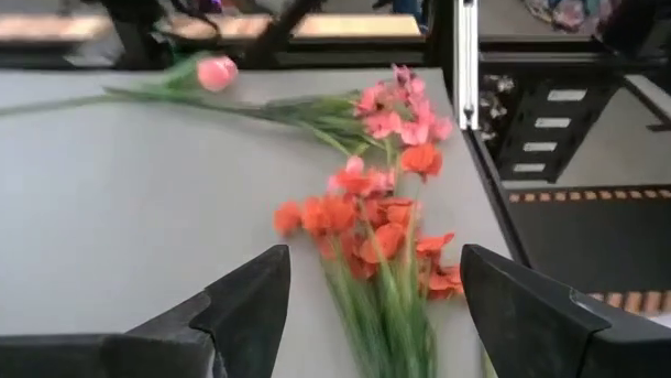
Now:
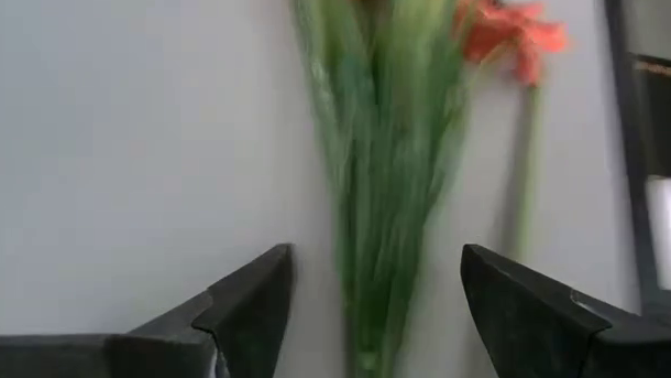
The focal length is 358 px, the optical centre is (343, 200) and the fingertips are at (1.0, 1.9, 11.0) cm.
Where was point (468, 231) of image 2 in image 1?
out of view
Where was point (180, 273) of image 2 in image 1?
out of view
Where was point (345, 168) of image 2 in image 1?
out of view
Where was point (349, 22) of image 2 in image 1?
[365, 300]
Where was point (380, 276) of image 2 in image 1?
out of view
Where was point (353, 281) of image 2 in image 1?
out of view
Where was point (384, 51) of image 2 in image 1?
[387, 316]
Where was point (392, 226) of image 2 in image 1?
out of view
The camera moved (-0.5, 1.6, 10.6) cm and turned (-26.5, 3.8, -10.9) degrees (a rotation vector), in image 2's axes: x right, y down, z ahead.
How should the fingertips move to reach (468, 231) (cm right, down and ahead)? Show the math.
Match in image 1: out of view, so can't triangulate
Depth by eye ≈ 12.0 cm
Right of the camera = (x − centre x) × depth / focal length = (468 − 343) × 12.0 / 358 = 4.2 cm
Down from the camera = (y − centre y) × depth / focal length = (231 − 200) × 12.0 / 358 = 1.0 cm
From the fingertips = (right, down, depth) − fingertips = (4.2, 1.0, 12.0) − (1.0, 1.9, 11.0) = (3.2, -0.9, 1.0) cm
Between the fingers? maybe
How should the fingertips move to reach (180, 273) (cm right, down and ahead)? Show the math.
Match in image 1: out of view, so can't triangulate
Depth by eye ≈ 10.7 cm
Right of the camera = (x − centre x) × depth / focal length = (180 − 343) × 10.7 / 358 = -4.9 cm
Down from the camera = (y − centre y) × depth / focal length = (273 − 200) × 10.7 / 358 = 2.2 cm
From the fingertips = (right, down, depth) − fingertips = (-4.9, 2.2, 10.7) − (1.0, 1.9, 11.0) = (-5.9, 0.3, -0.3) cm
Between the fingers? no
